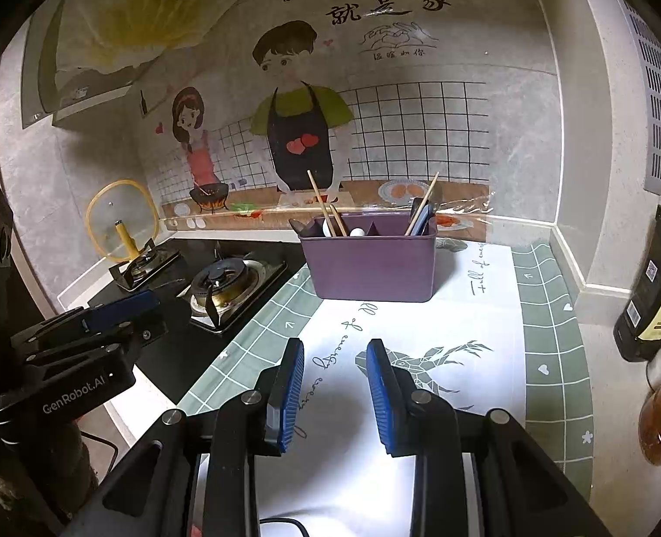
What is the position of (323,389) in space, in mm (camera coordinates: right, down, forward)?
(-9, 135, 277)

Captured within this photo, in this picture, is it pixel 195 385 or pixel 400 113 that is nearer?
pixel 195 385

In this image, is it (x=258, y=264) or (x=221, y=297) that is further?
(x=258, y=264)

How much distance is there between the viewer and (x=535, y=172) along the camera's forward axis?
1.158 feet

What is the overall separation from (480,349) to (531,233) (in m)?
0.291

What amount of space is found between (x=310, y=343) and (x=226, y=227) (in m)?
0.600

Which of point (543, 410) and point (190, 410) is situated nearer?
point (543, 410)

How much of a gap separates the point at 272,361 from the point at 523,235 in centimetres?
49.0

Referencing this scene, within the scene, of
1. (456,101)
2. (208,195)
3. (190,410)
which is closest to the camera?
(190,410)

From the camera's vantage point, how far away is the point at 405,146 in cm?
45.5

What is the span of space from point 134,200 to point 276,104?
808 mm

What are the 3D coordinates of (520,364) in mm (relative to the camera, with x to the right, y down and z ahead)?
(221, 109, 238)

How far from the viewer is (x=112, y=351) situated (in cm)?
7.9

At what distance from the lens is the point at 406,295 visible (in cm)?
36.8

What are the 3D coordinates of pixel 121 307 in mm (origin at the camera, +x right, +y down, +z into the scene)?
(-146, 25, 143)

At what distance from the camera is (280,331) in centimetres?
37.1

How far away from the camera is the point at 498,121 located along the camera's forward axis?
13.47 inches

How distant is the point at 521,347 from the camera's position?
257mm

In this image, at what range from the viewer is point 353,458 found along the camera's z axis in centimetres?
20.1

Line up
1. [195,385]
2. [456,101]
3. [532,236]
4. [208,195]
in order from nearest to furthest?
[195,385] → [456,101] → [532,236] → [208,195]

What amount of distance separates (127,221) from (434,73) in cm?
117.2

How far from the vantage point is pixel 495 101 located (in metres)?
0.325

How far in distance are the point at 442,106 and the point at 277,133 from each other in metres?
0.367
